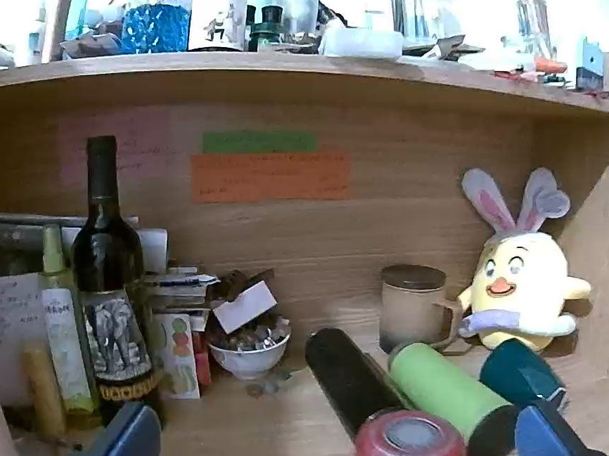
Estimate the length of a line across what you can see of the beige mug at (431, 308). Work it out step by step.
Real size ~ 10.7 cm
Opposite edges: (382, 308), (460, 308)
Apparent size = 460 - 382 = 78 px
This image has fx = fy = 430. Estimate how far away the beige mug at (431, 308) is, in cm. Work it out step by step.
Distance from the camera = focal length * real size / apparent size = 430 * 10.7 / 78 = 59.0 cm
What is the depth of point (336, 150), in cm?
56.7
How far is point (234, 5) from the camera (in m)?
0.316
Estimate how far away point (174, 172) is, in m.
0.515
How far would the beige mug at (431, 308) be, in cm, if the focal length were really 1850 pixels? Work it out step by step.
Distance from the camera = focal length * real size / apparent size = 1850 * 10.7 / 78 = 253.8 cm
